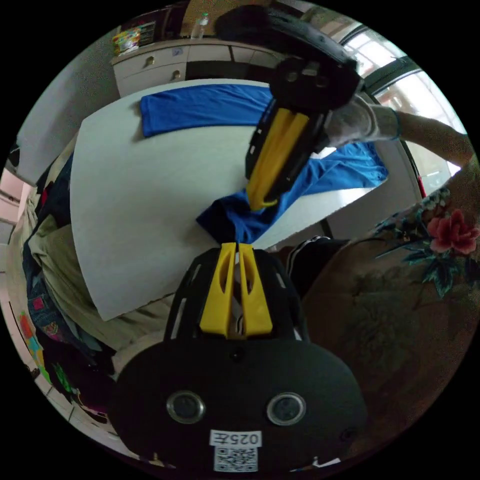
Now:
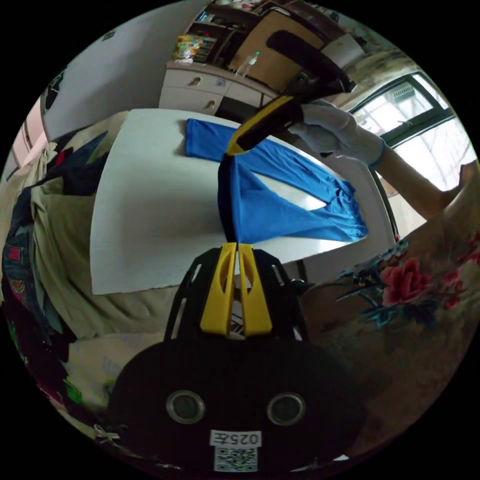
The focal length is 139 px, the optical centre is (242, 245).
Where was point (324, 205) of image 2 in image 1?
[336, 149]
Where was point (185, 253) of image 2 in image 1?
[174, 252]
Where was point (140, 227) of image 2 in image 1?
[118, 240]
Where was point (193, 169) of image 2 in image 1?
[159, 148]
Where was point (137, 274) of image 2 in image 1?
[132, 291]
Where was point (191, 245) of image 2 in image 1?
[178, 241]
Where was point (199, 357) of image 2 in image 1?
on the gripper
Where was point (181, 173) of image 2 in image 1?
[145, 159]
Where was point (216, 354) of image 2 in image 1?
on the gripper
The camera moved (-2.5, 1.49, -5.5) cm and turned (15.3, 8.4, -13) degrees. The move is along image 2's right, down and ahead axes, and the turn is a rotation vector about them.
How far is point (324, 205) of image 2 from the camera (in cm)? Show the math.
Match in image 1: (336, 149)
Lens distortion: too large to triangulate
Depth by eye ~ 43.3 cm
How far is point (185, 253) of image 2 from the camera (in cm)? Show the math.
Match in image 1: (174, 252)
Lens distortion: too large to triangulate
Depth by eye ~ 19.0 cm
